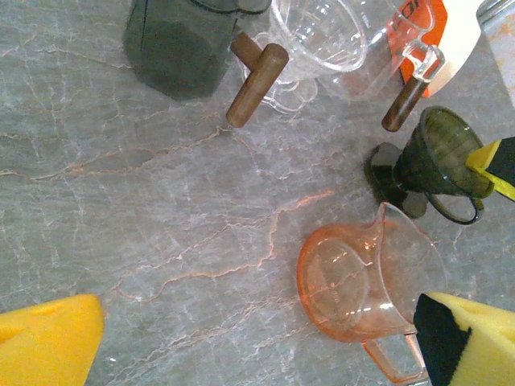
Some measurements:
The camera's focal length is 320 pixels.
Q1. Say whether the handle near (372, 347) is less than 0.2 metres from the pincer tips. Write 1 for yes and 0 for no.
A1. 0

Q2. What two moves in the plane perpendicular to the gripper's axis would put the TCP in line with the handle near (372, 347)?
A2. 0.108 metres right and 0.184 metres down

